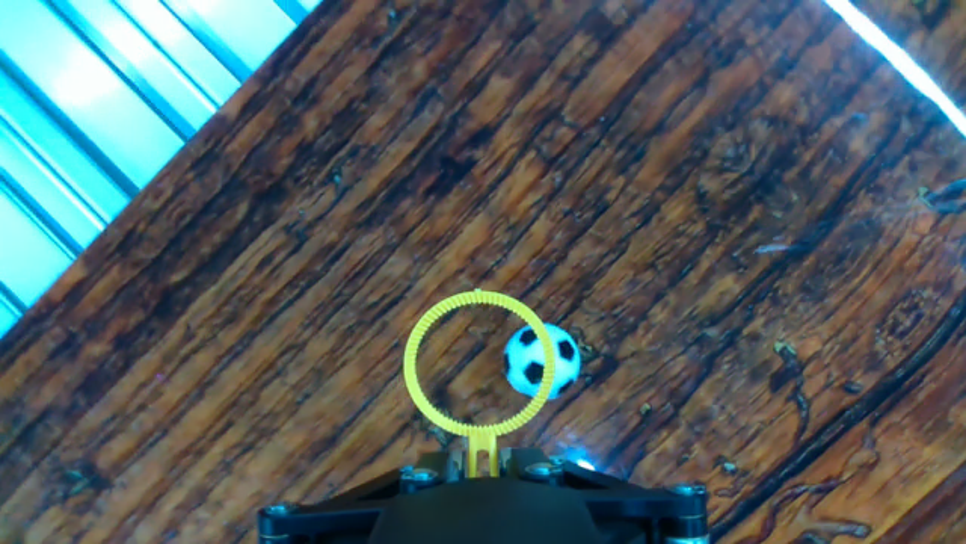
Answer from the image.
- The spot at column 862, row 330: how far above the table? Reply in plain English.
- It's 0.0 centimeters up.
